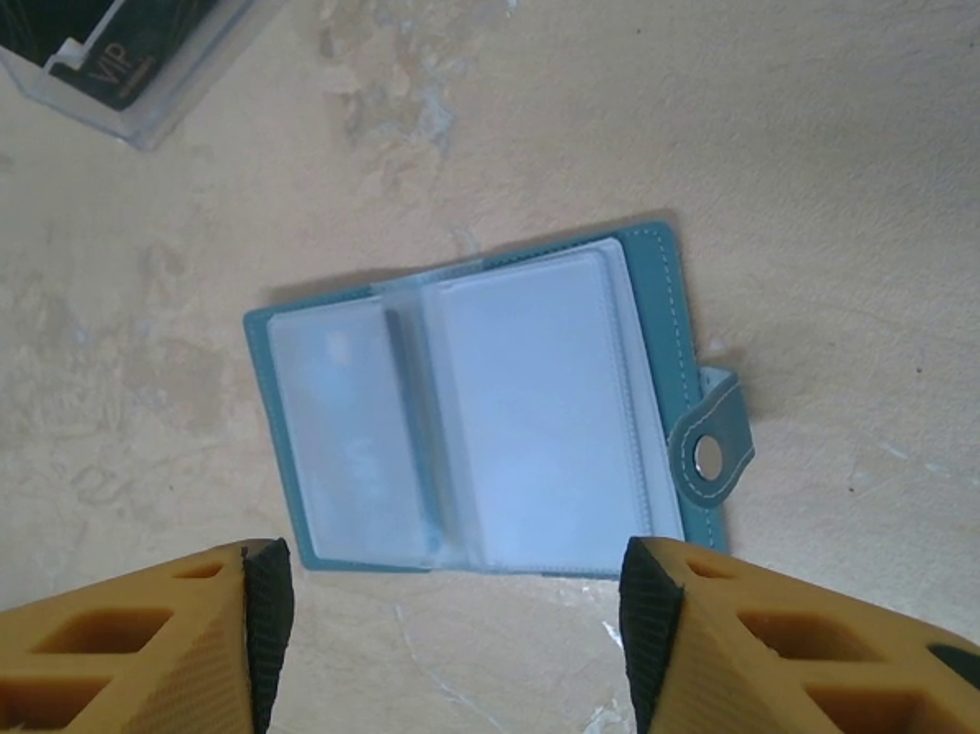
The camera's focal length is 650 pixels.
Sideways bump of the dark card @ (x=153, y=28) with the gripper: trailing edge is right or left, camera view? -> Right.
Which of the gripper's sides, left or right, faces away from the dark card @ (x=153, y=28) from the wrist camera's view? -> Right.
